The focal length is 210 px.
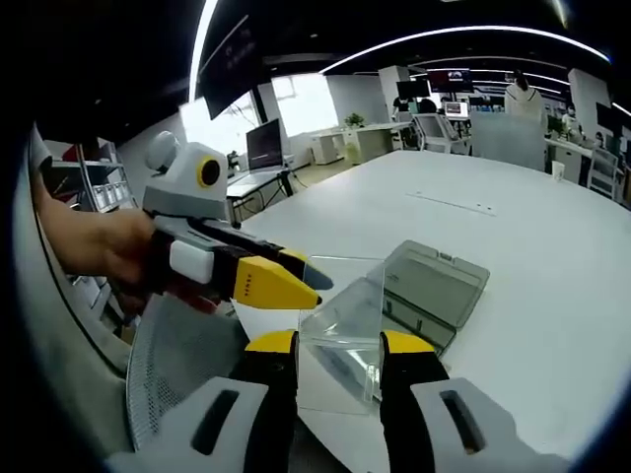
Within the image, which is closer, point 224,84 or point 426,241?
point 426,241

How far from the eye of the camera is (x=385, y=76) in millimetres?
4228

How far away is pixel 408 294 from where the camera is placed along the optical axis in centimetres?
27.7

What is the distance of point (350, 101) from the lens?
4.577m

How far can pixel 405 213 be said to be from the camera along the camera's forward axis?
52.3 cm

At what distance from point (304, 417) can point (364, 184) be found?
0.762 meters

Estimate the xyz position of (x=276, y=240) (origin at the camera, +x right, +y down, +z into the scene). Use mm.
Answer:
(-154, 4, 564)

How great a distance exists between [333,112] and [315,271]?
5420 millimetres

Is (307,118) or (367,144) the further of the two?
(307,118)

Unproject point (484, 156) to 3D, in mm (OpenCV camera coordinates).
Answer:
(869, -475, 877)

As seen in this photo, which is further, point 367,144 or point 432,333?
point 367,144

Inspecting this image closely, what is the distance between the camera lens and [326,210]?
655 millimetres

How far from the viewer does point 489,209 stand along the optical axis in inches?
17.23

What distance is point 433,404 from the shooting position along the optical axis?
43mm

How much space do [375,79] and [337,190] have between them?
6.015 m

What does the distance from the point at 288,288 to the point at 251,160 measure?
43.05 inches

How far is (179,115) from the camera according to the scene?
2.432 m

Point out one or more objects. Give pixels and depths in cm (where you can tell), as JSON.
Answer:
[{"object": "grey guide fixture", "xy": [434, 286], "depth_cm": 28.4}, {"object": "clear divider", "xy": [340, 330]}, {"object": "bench", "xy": [552, 256]}]
